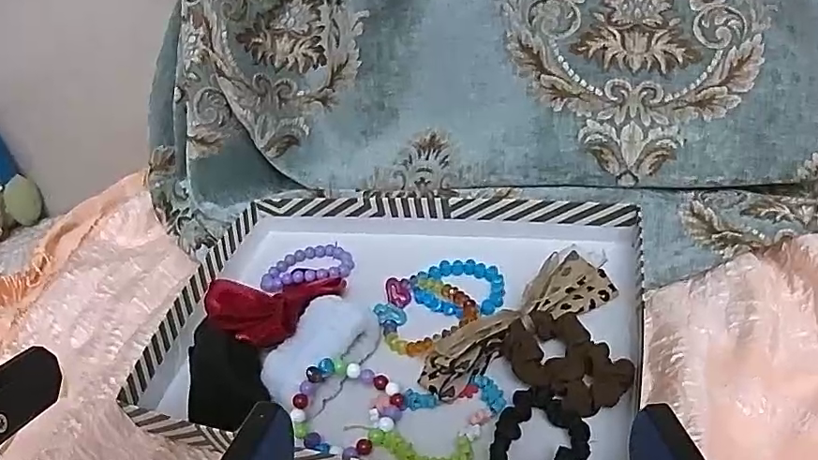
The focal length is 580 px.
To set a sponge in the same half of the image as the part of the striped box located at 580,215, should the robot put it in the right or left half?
right
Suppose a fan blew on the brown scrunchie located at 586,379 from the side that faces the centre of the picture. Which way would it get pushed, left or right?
right
